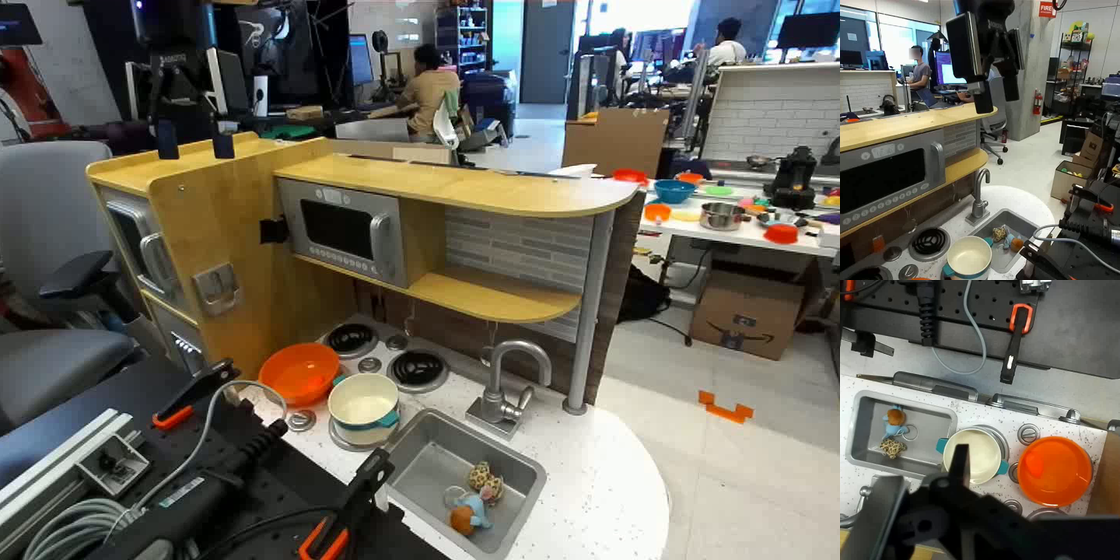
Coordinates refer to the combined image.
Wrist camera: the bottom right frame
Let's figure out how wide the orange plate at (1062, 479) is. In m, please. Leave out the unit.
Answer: 0.168
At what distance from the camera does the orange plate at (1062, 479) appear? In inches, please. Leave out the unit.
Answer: 26.5
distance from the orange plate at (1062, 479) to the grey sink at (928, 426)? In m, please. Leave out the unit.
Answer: 0.364
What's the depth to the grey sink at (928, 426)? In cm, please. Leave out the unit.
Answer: 74.4
